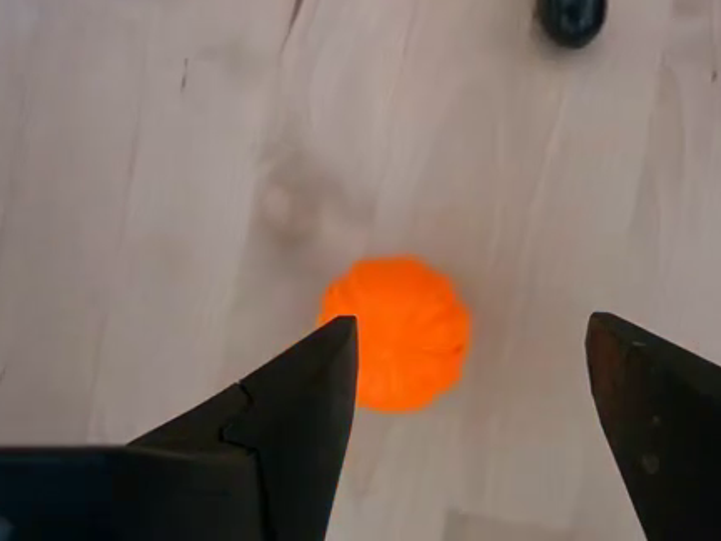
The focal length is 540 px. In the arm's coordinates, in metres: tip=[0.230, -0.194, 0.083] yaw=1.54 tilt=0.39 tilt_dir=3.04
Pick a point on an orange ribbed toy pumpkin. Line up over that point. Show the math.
Orange ribbed toy pumpkin: pixel (399, 298)
Spot straight below the gripper: (438, 313)
Error right in the picture ~ -0.012 m
Error up in the picture ~ 0.005 m
Picture right, in the arm's axes = (cos(yaw), sin(yaw)) = (cos(1.54), sin(1.54)) = (0.031, 1.000)
Picture up, in the arm's axes = (-sin(yaw), cos(yaw)) = (-1.000, 0.031)
Move = error right * picture right + error up * picture up = -0.012 * (0.031, 1.000) + 0.005 * (-1.000, 0.031) = (-0.005, -0.012) m
New position = tip + move = (0.230, -0.194) + (-0.005, -0.012) = (0.225, -0.206) m
Distance to move = sqrt((-0.005)**2 + (-0.012)**2) = 0.013 m
Lined up before the move (within 0.02 m)? 0.013 < 0.02, so yes
